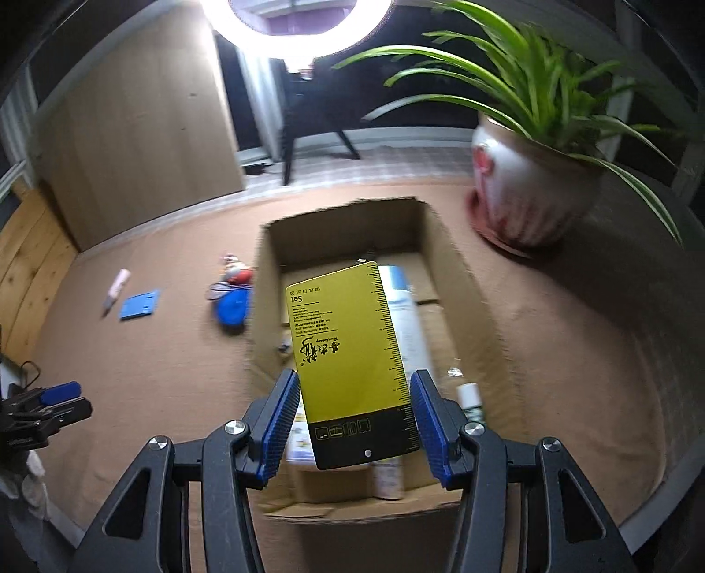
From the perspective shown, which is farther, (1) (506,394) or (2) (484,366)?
(2) (484,366)

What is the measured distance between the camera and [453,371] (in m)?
0.217

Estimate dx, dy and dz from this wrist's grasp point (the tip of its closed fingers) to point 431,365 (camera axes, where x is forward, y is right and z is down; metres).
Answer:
(0.073, 0.059, 0.010)

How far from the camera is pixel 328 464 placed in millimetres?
107

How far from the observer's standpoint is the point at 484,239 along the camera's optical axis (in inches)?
12.01

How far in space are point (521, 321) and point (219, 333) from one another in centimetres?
31.7

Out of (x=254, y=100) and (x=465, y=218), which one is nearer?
(x=465, y=218)

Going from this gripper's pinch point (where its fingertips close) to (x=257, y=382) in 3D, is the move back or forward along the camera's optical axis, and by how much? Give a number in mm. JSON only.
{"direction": "forward", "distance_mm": 49}

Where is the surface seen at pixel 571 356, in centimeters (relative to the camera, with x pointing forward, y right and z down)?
(20.9, 22.3, 5.2)

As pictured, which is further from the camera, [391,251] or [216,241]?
[216,241]

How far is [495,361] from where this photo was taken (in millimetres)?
171

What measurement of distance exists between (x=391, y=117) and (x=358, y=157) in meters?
0.144

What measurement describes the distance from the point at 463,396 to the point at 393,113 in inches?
21.56

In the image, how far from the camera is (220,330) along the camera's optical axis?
0.268 meters

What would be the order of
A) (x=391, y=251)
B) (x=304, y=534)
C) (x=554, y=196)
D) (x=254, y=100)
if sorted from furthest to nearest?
(x=254, y=100), (x=391, y=251), (x=554, y=196), (x=304, y=534)

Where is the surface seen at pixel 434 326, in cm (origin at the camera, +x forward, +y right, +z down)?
(24.4, 7.5, 1.9)

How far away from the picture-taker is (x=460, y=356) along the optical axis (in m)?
0.219

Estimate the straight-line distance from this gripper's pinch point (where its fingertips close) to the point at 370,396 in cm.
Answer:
1.5

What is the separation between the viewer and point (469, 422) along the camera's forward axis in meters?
0.079

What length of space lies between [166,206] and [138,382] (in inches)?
14.46

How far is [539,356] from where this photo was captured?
21.6cm

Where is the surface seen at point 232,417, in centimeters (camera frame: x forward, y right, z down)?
(21.5, -11.0, 10.1)

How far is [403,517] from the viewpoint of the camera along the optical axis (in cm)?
11.2

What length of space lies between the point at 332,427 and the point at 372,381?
27 millimetres

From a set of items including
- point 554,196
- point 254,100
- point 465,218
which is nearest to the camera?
point 554,196

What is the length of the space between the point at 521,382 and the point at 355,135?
53.0cm

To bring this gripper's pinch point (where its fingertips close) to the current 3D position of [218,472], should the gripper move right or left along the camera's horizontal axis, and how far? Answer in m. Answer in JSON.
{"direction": "left", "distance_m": 0.037}
